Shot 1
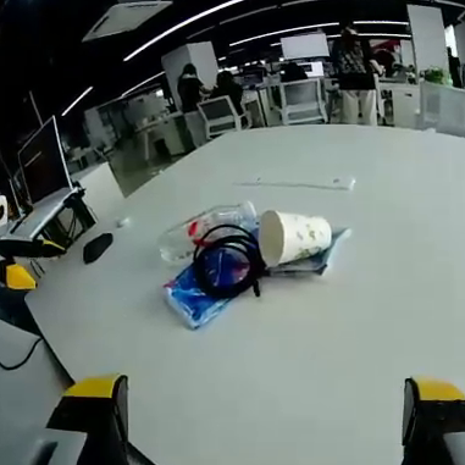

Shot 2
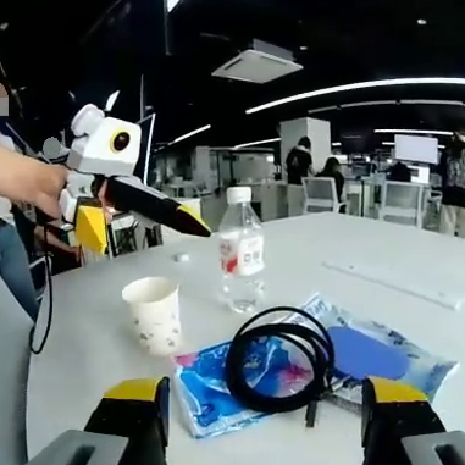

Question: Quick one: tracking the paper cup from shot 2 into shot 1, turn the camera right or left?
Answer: Right

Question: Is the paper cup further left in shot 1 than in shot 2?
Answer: No

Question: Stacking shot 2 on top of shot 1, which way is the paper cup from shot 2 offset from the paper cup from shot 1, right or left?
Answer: Left

